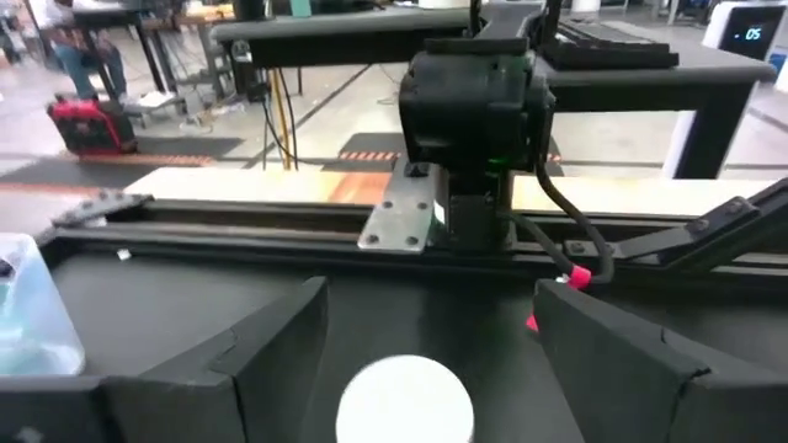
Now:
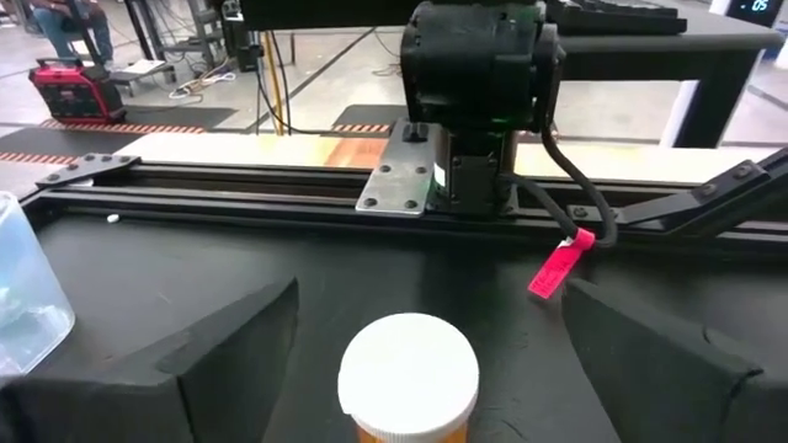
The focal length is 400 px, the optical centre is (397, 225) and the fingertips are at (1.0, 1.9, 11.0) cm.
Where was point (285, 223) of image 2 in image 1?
[290, 259]
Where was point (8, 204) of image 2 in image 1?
[26, 249]
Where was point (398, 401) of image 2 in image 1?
out of view
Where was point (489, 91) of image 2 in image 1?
[484, 135]
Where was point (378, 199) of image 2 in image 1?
[380, 236]
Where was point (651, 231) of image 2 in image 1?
[648, 266]
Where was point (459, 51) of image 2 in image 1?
[454, 99]
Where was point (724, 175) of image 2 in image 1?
[717, 210]
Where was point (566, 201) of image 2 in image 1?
[564, 236]
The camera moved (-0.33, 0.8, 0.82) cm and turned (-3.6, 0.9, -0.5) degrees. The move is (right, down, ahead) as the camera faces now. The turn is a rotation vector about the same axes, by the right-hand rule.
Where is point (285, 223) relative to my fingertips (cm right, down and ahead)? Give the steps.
Match in image 1: (290, 259)
Lens distortion: small
With the camera's turn undone = (290, 259) rotated by (3.6, -0.9, 0.5) degrees = (283, 233)
Shift in y = 233 - 223 = 10 px
Pixels from centre = 233 - 225 = 8 px
Depth = (focal length × move down - pixels from centre × move ahead) / shift = (400 × 0.8 - 8 × 0.82) / 10 = (320 - 6.56) / 10 = 313.44 / 10 = 31.3 cm
Right of the camera = (x - centre x) × depth / focal length = (285 - 397) × 31.3 / 400 = -8.8 cm
Down from the camera = (y - centre y) × depth / focal length = (223 - 225) × 31.3 / 400 = -0.2 cm
From the fingertips = (right, down, depth) - fingertips = (-8.8, -0.2, 31.3) - (1.0, 1.9, 11.0) = (-9.8, -2.1, 20.3) cm
Is that point where the fingertips would close? no
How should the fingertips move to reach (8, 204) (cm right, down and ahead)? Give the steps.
Match in image 1: (26, 249)
Lens distortion: small
With the camera's turn undone = (26, 249) rotated by (3.6, -0.9, 0.5) degrees = (15, 221)
Shift in y = 221 - 204 = 17 px
Pixels from centre = 221 - 225 = -4 px
Depth = (focal length × move down - pixels from centre × move ahead) / shift = (400 × 0.8 - (-4) × 0.82) / 17 = (320 - (-3.28)) / 17 = 323.28 / 17 = 19.0 cm
Right of the camera ≈ -18.8 cm
Down from the camera ≈ -1.0 cm
From the fingertips = (right, down, depth) - fingertips = (-18.8, -1.0, 19.0) - (1.0, 1.9, 11.0) = (-19.8, -2.9, 8.0) cm
Is that point where the fingertips would close? no
